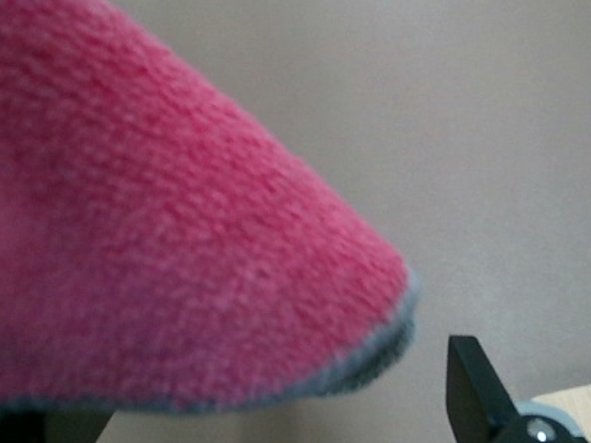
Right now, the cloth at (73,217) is 3 in from the gripper tips.
